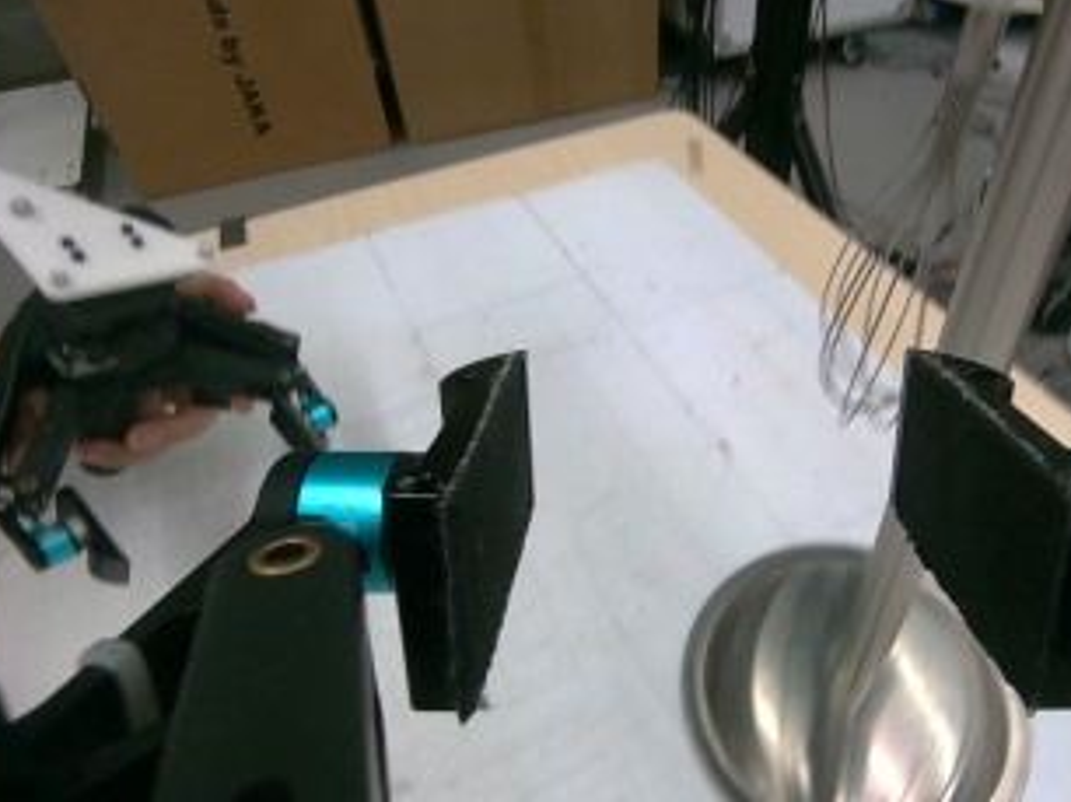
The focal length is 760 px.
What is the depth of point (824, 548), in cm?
38.8
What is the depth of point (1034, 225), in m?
0.162
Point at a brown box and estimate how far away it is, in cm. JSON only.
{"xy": [218, 47], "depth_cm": 172.7}
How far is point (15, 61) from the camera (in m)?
2.312
